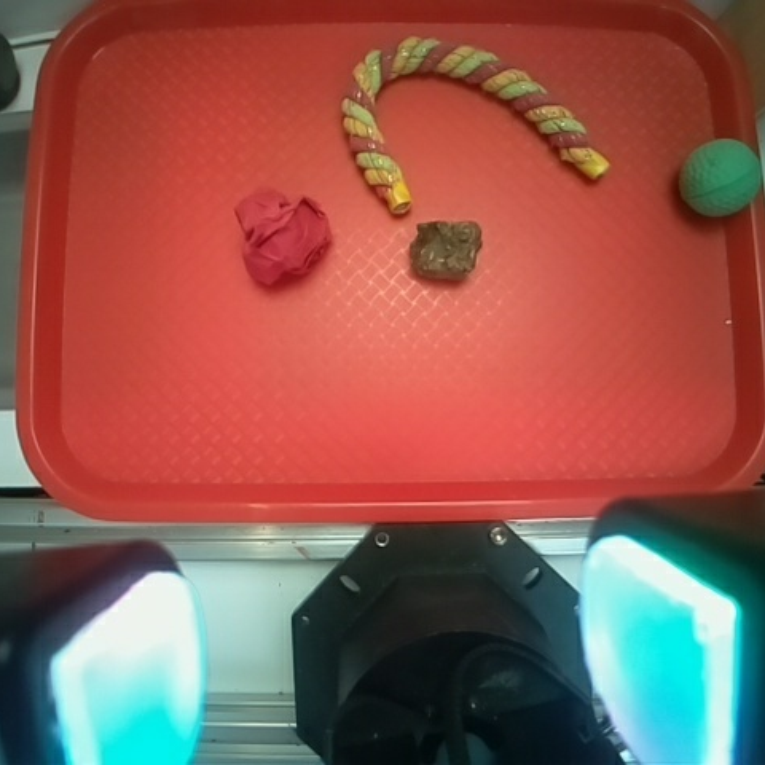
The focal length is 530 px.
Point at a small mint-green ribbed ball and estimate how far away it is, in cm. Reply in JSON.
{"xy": [719, 177], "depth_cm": 26.2}
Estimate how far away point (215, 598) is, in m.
0.280
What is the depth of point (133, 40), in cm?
29.5
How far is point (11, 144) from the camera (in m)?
0.294
